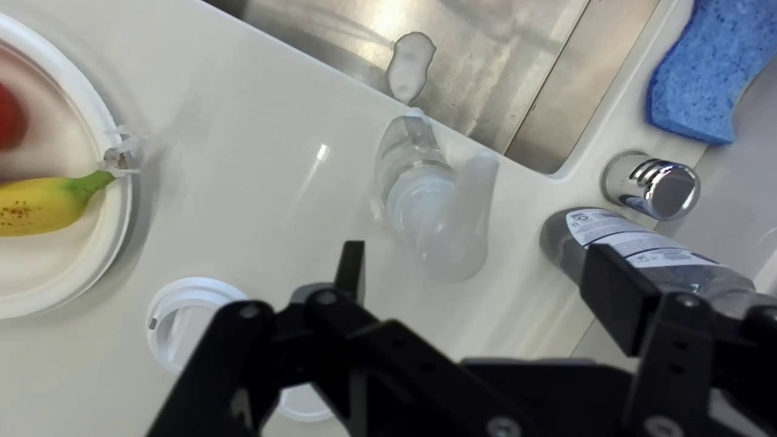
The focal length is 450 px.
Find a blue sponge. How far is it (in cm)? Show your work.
Location: (724, 49)
Edges: (675, 43), (750, 79)
Apparent size = √((750 − 675)² + (79 − 43)²) = 83 px
Actual size ≈ 6.1 cm
Depth = focal length × actual size ÷ apparent size = 450 × 6.1 ÷ 83 = 33.1 cm
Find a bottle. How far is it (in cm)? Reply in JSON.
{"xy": [678, 269], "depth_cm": 23.6}
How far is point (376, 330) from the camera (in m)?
0.099
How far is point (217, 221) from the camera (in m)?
0.347
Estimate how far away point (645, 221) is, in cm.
36.6
